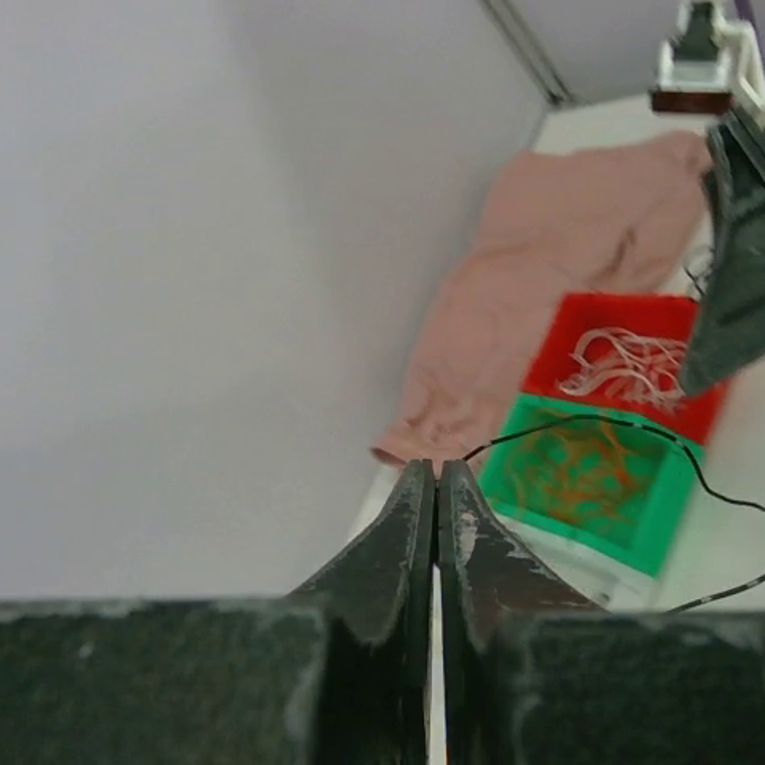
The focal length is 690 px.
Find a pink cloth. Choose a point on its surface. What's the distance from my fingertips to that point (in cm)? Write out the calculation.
Where the fingertips would meet: pixel (438, 470), depth ~ 14.9 cm
Pink cloth: pixel (593, 211), depth ~ 84.8 cm
Forward = object depth - fingertip depth = 84.8 - 14.9 = 69.9 cm
Right of the fingertips ~ 18.2 cm
Down from the fingertips ~ -23.2 cm
Total distance = sqrt(forward**2 + right**2 + down**2) = sqrt(69.9**2 + 18.2**2 + (-23.2)**2) = 75.9 cm
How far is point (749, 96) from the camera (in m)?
0.306
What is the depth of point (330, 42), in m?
0.810
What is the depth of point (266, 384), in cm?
79.5
